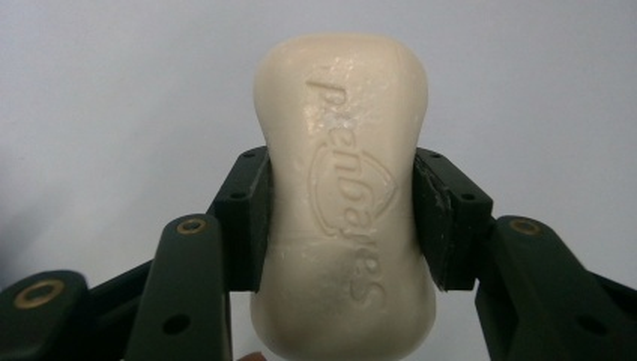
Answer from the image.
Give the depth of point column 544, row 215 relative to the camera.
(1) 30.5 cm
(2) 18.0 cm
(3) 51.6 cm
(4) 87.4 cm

2

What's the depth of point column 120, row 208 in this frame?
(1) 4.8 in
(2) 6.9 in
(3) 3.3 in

2

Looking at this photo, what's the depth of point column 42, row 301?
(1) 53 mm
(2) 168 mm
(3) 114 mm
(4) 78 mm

1

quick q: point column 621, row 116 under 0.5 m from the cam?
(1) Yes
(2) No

1

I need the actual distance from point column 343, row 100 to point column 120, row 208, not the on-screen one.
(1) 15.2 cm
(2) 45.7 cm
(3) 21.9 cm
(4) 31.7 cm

1

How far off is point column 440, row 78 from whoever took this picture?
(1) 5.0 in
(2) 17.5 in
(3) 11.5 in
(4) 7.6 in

4

